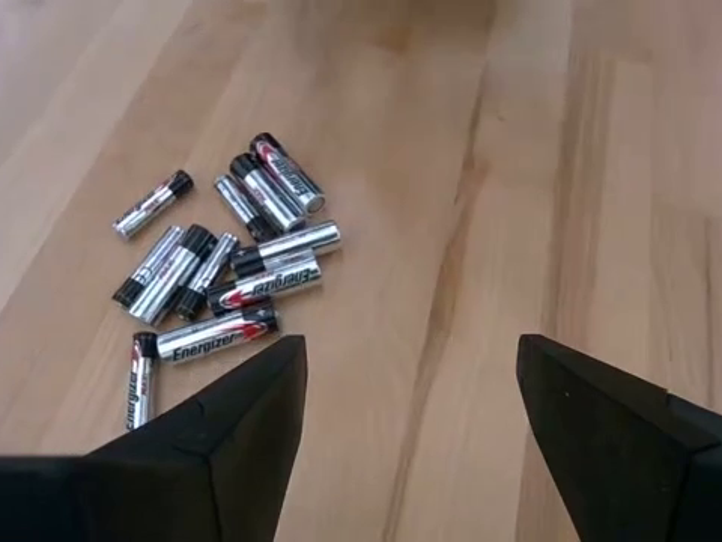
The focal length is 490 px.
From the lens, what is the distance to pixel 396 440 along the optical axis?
194 mm

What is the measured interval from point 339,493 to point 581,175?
0.193 meters

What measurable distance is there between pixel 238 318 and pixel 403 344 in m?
0.071

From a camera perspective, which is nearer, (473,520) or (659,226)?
(473,520)

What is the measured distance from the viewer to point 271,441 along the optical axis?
80 millimetres

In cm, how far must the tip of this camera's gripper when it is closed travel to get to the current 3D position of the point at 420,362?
10.1

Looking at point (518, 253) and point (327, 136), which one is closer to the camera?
point (518, 253)

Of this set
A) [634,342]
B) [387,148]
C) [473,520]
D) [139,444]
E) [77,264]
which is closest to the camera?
[139,444]

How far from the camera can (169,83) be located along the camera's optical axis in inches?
11.15

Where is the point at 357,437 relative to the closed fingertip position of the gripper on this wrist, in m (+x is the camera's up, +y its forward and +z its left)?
(-0.046, 0.085, 0.013)

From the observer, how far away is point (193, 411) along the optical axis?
0.069 meters

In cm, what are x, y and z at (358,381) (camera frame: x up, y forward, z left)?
(-4.6, 20.4, 0.1)

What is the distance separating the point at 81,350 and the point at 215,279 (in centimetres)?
6.5

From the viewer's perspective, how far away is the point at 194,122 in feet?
0.884

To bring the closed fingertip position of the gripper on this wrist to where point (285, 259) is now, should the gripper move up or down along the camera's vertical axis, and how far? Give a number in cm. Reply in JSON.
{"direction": "up", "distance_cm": 2.5}

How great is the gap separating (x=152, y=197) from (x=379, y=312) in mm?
124

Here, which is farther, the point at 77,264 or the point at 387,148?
the point at 387,148

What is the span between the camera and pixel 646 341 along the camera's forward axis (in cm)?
21.0

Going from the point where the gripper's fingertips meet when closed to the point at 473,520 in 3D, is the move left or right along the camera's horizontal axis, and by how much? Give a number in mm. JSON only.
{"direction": "right", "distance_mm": 30}

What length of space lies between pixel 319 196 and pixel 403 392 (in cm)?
9.9

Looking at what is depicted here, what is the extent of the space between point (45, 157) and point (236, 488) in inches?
10.28

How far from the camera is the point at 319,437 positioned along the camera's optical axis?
0.195 m

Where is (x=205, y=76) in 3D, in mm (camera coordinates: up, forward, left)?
(113, 285, 91)

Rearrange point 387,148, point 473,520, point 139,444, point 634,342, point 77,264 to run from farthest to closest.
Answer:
point 387,148, point 77,264, point 634,342, point 473,520, point 139,444

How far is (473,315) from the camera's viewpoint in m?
0.217

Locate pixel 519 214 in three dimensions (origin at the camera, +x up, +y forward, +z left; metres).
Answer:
(0.028, 0.240, -0.079)

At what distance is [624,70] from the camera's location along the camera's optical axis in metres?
0.283
